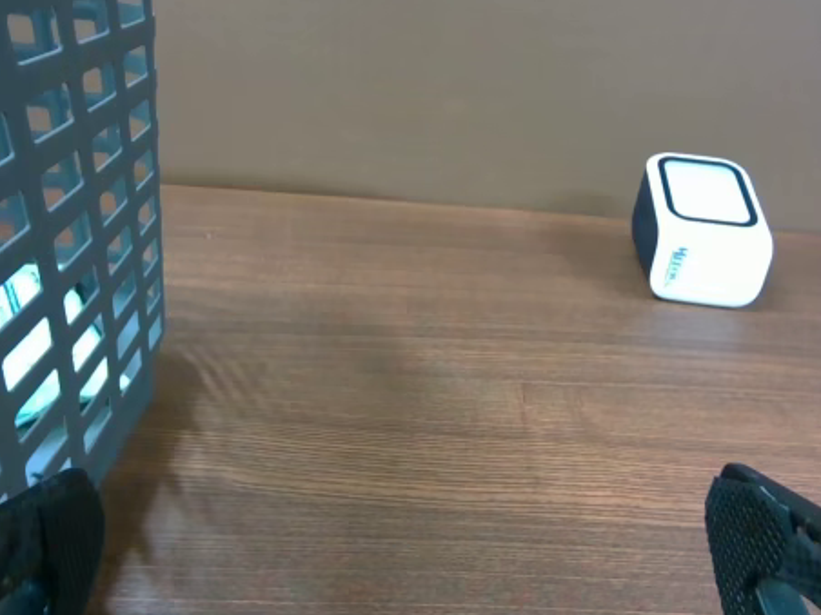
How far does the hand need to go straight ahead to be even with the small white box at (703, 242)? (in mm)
361 mm
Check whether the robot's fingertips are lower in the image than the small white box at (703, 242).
yes
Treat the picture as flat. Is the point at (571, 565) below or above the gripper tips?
below
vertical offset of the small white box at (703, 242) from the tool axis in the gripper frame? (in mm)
down: 96 mm
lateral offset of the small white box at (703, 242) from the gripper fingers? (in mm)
right: 231 mm
